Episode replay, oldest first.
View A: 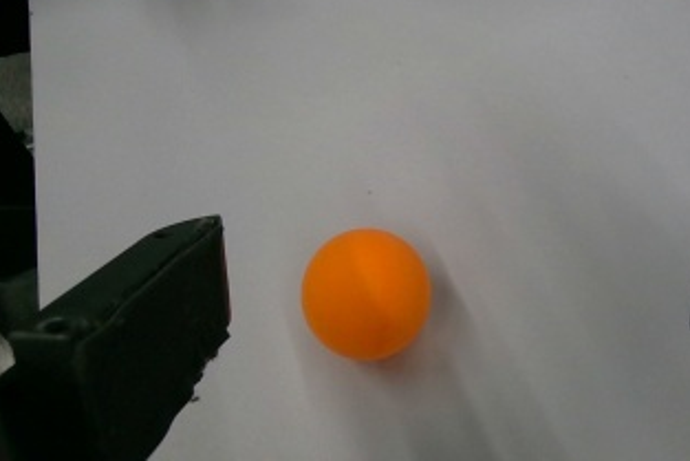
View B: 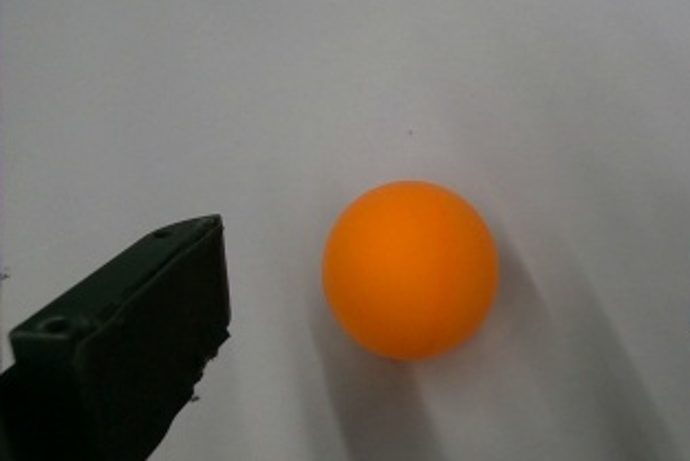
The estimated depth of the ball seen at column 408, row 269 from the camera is 9.6 centimeters.
